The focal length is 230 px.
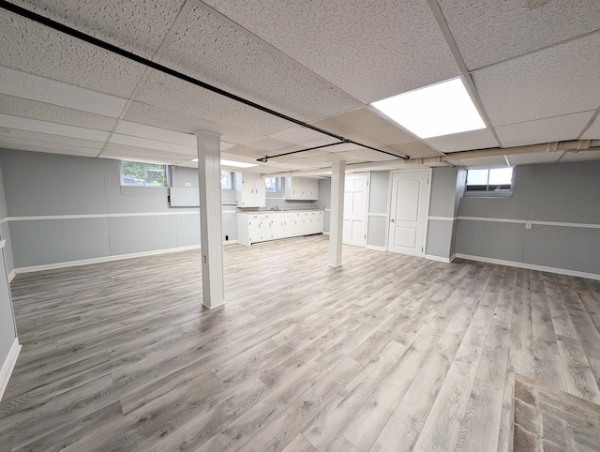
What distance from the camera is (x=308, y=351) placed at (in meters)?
2.22

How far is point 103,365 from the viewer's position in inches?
79.3

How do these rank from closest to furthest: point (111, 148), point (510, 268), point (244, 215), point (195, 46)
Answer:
point (195, 46), point (111, 148), point (510, 268), point (244, 215)

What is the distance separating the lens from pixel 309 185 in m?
8.95

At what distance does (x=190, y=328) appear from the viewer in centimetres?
258

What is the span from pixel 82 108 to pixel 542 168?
7457mm

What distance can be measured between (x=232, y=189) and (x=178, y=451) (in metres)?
6.47

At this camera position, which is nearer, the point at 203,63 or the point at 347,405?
the point at 203,63

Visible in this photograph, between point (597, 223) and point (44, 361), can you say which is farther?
point (597, 223)

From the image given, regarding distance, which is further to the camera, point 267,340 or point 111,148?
point 111,148

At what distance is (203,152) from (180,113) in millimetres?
597

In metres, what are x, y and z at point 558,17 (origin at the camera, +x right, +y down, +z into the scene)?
(1.09, -0.88, 0.97)

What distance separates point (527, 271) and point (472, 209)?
1660mm

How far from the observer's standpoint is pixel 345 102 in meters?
1.90

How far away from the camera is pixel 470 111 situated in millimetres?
2068

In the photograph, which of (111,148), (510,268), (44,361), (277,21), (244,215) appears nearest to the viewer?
(277,21)

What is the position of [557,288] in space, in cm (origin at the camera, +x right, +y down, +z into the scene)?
(433, 105, 388)

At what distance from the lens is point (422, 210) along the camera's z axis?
18.9 ft

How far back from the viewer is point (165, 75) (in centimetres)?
154

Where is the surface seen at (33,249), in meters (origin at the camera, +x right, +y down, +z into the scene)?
(-4.95, 0.44, 4.29)

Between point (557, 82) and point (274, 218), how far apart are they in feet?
21.3

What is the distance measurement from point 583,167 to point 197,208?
8406mm

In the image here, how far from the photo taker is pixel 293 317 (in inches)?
112
